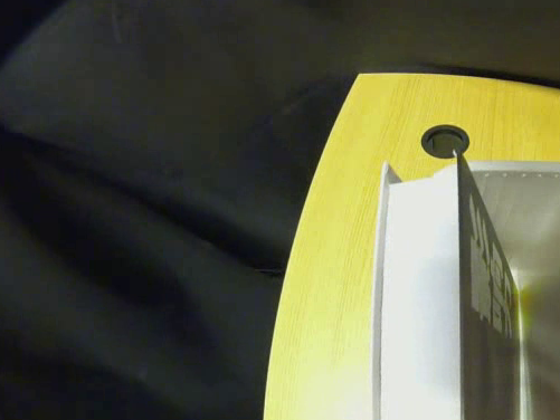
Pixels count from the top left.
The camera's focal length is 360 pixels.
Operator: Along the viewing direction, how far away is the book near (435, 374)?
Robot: 8.1 cm
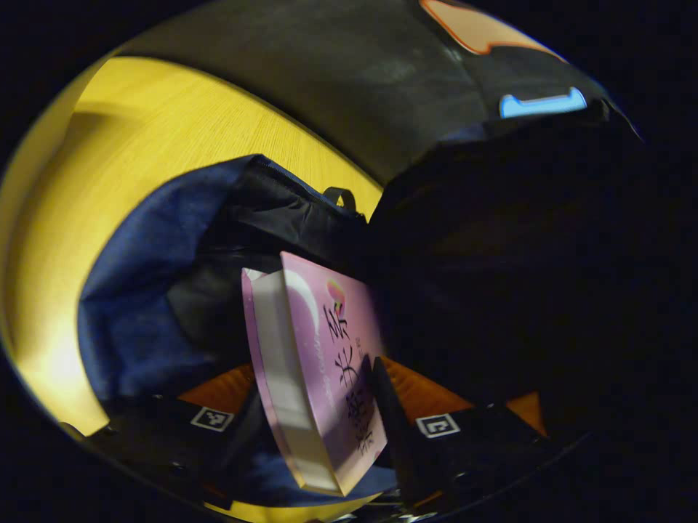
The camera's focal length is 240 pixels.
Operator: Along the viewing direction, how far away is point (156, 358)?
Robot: 7.8 cm
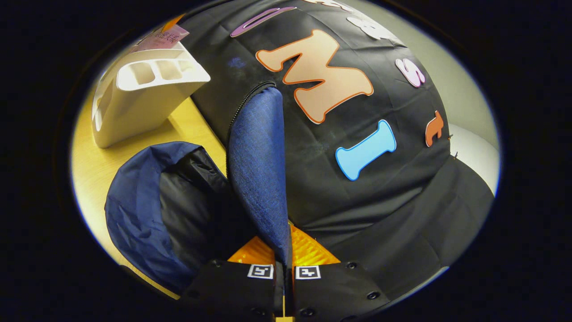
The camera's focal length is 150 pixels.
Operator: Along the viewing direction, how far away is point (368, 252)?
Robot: 54.4 cm
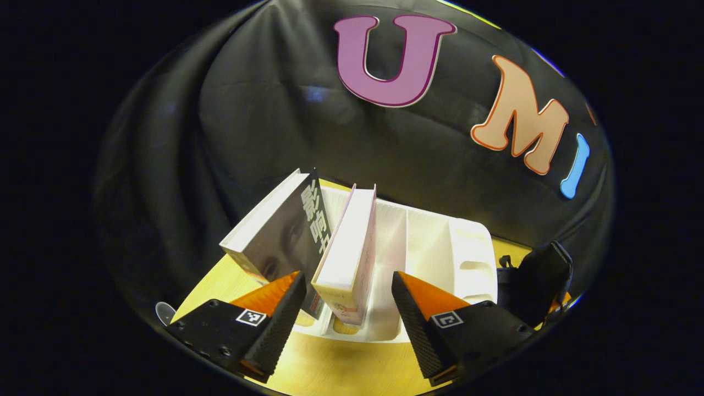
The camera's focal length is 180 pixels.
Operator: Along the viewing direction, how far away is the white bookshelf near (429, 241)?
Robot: 31.9 cm
